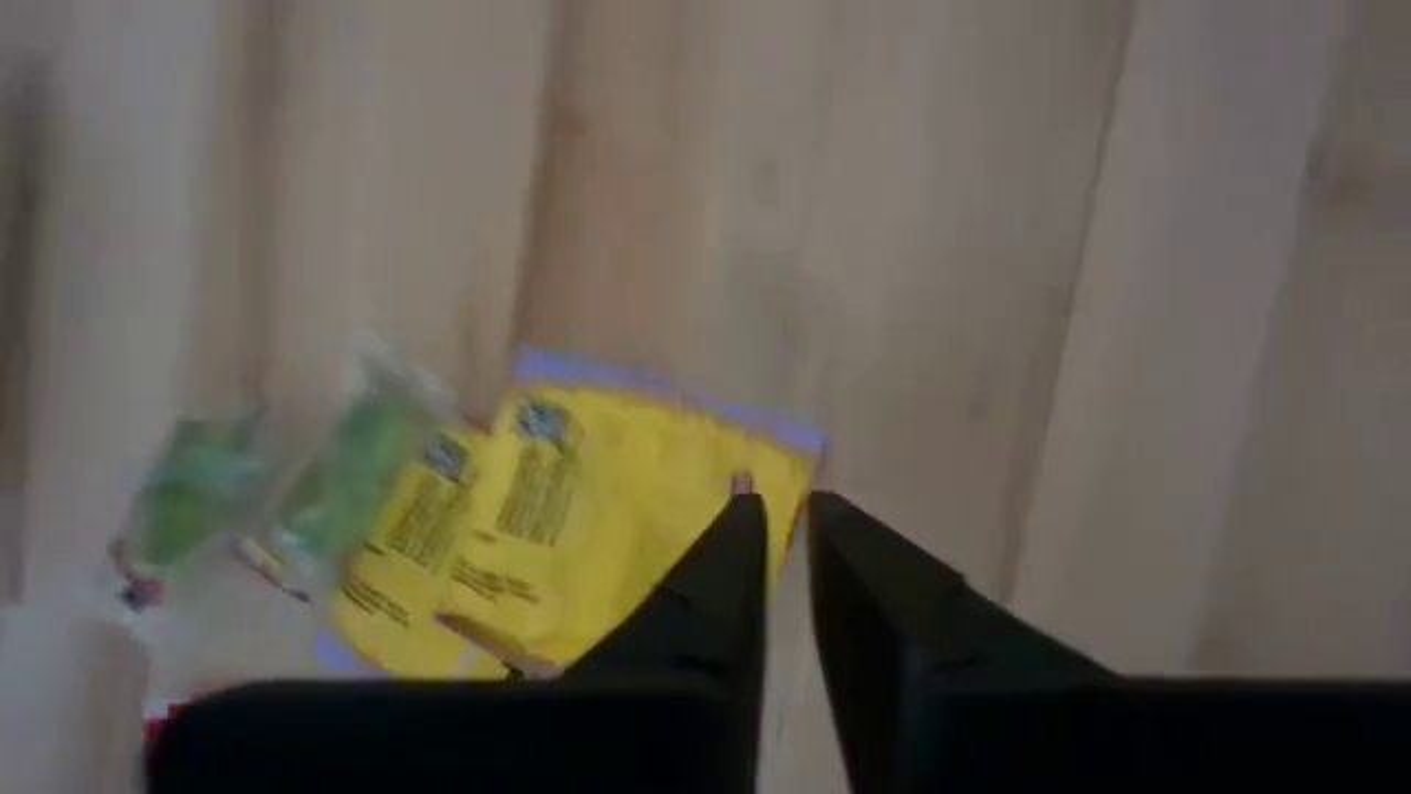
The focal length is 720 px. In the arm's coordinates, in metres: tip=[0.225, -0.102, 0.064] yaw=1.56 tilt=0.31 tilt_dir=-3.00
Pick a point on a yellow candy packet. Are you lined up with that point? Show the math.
Yellow candy packet: pixel (614, 459)
Spot straight below the gripper: (765, 466)
Error right in the picture: about -0.039 m
Error up in the picture: about 0.002 m
Picture right, in the arm's axes = (cos(yaw), sin(yaw)) = (cos(1.56), sin(1.56)) = (0.011, 1.000)
Picture up, in the arm's axes = (-sin(yaw), cos(yaw)) = (-1.000, 0.011)
Move = error right * picture right + error up * picture up = -0.039 * (0.011, 1.000) + 0.002 * (-1.000, 0.011) = (-0.002, -0.039) m
Goal = tip + move = (0.225, -0.102) + (-0.002, -0.039) = (0.223, -0.141) m
Distance to move = sqrt((-0.002)^2 + (-0.039)^2) = 0.039 m
Lined up (within 0.02 m)? 0.039 >= 0.02, so no
